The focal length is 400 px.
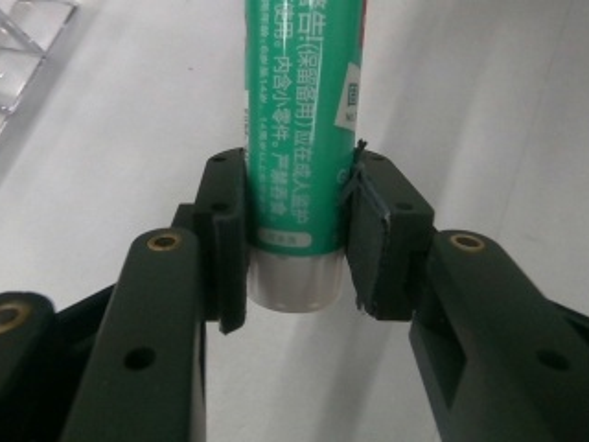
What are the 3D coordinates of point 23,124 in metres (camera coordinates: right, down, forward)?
(-0.152, -0.054, 0.210)

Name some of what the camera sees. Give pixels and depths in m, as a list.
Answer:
- green tube [300,111]: 0.073 m

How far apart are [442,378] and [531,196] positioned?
3.84 inches

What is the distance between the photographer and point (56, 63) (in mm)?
222

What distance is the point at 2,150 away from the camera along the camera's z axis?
0.207 m

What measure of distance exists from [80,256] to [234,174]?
0.121 meters

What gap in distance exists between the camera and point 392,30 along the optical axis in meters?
0.178

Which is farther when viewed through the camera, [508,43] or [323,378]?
[508,43]

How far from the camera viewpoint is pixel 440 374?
0.069 meters

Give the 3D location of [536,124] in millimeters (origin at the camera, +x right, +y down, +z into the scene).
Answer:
(87, -35, 150)

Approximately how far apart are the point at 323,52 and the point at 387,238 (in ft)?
0.118

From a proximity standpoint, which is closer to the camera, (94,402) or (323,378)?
(94,402)

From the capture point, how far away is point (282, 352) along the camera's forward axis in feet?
0.455

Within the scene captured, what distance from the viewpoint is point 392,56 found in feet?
0.569

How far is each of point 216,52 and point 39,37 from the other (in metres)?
0.121

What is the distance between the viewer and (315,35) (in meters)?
0.070

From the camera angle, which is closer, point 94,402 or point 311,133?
point 94,402

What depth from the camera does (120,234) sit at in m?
0.171
